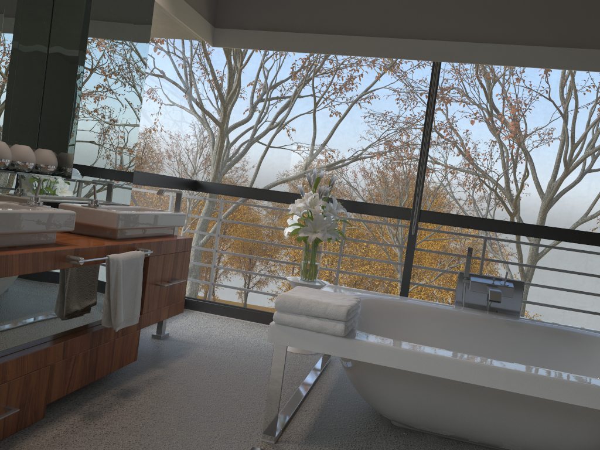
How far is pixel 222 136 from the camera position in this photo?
1577cm

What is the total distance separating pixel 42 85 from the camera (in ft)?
9.18

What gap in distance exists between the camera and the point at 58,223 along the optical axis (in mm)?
2156

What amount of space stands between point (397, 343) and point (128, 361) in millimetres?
1456

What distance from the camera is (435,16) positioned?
3.85 m

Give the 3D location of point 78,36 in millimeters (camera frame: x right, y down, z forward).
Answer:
(-1177, -972, 2758)

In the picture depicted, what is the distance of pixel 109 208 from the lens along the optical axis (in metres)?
2.98

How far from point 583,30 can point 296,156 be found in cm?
338

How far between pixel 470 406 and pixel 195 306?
2.64 metres

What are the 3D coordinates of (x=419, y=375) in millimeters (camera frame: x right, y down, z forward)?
(519, 680, 2264)

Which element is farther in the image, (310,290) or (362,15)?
(362,15)

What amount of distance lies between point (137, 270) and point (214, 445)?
90cm

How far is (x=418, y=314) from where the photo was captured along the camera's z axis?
124 inches

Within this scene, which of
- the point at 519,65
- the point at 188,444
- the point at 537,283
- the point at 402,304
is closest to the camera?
the point at 188,444

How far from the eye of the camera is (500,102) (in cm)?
562

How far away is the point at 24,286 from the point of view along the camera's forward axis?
2.00 m

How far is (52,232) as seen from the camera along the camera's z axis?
2.20m

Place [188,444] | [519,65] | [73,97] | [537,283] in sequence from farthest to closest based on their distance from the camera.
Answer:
1. [537,283]
2. [519,65]
3. [73,97]
4. [188,444]

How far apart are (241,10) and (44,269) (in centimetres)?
293

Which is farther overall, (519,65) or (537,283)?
(537,283)

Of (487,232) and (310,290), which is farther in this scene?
(487,232)

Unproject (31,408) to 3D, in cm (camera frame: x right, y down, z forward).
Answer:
(-107, 75, 206)

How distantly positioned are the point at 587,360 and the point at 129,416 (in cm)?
241
